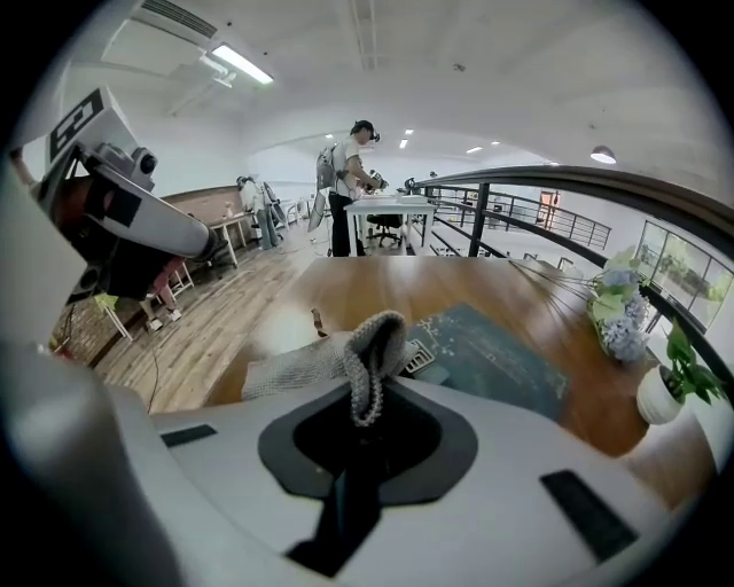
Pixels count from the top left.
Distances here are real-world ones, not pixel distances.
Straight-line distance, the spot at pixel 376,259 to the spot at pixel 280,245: 3.67m.
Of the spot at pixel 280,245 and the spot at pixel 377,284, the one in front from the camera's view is the spot at pixel 377,284.
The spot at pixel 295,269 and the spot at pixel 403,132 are 4.34m apart.
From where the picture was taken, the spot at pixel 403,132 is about 3.43m away.
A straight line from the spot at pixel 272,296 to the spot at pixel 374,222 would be 1.94m long.
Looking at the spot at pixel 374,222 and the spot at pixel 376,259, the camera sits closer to the spot at pixel 376,259.
